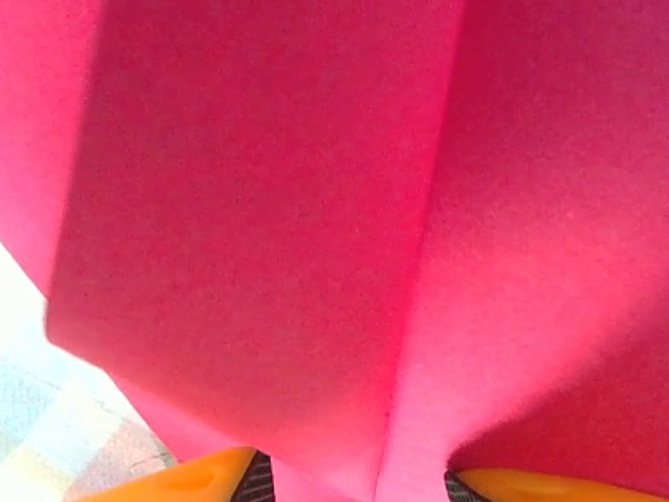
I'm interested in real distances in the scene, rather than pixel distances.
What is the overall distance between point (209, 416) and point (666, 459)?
0.061 metres

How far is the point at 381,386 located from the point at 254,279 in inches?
0.80

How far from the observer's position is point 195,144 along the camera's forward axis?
6.5 cm

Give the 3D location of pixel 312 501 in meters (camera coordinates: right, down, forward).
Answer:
(-0.003, 0.040, 0.101)

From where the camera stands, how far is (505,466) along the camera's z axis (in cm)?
7.9

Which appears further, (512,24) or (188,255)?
(188,255)

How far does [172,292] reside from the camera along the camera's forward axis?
0.260 ft

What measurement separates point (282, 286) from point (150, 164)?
0.020m

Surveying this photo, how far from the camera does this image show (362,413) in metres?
0.081

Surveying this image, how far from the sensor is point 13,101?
68mm

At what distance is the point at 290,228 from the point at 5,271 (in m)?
0.045

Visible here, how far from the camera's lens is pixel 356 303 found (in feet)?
0.230

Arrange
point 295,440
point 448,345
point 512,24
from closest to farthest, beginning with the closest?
point 512,24 → point 448,345 → point 295,440

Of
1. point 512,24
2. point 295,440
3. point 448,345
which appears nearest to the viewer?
point 512,24

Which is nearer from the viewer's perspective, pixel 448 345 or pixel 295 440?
pixel 448 345

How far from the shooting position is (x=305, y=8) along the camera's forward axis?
2.04 inches

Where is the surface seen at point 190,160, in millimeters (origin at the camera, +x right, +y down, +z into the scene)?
(-15, -10, 66)

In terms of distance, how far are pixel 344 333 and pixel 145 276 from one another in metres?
0.026

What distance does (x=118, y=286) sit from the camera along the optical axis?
0.082m

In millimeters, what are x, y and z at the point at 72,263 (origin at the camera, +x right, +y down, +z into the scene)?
(-34, 2, 83)

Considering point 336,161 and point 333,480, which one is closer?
point 336,161

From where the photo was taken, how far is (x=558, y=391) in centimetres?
6.5
